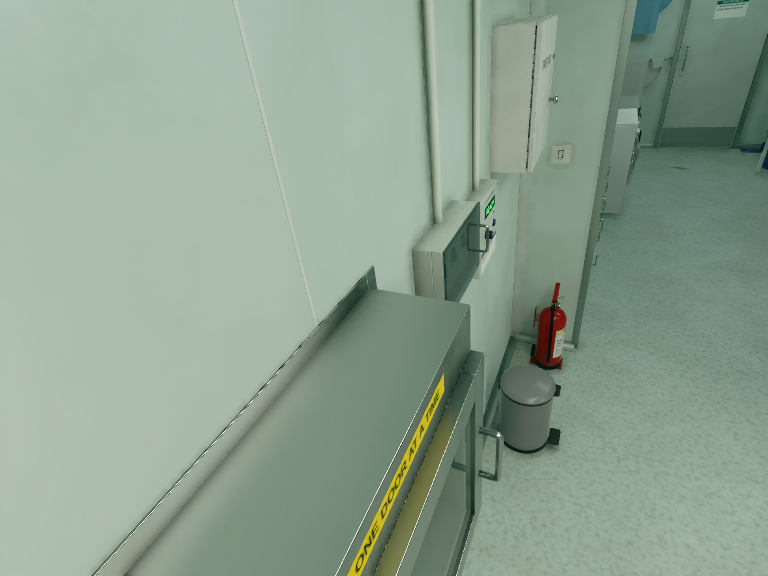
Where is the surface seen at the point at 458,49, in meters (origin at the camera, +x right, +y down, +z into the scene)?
(0.188, -0.602, 1.075)

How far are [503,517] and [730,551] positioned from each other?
842 mm

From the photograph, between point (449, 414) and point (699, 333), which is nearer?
point (449, 414)

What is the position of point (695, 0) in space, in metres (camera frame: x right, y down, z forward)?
(3.446, -3.181, 4.715)

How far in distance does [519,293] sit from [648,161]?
3.89 meters

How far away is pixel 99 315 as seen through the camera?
36.3 cm

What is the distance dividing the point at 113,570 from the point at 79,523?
0.07m

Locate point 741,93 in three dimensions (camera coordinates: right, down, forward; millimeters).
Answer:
(4162, -2264, 4961)

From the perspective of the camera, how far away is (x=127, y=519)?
0.42m

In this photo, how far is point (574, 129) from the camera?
2021mm

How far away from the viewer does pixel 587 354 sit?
260.4cm

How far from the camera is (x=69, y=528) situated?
1.204 feet

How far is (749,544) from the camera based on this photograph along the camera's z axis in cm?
165.3

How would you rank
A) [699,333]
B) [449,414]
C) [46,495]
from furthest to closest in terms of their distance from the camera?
[699,333]
[449,414]
[46,495]

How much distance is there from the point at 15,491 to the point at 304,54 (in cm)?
54.0

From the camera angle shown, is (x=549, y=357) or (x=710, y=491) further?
(x=549, y=357)

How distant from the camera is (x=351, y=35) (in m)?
0.64

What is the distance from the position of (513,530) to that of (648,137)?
5.69 metres

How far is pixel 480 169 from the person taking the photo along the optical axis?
144.9 centimetres

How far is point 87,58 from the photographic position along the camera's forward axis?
0.33m

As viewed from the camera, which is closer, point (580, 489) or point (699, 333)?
point (580, 489)

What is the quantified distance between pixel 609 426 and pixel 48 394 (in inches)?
94.06

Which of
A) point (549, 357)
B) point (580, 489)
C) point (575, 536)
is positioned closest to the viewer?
point (575, 536)
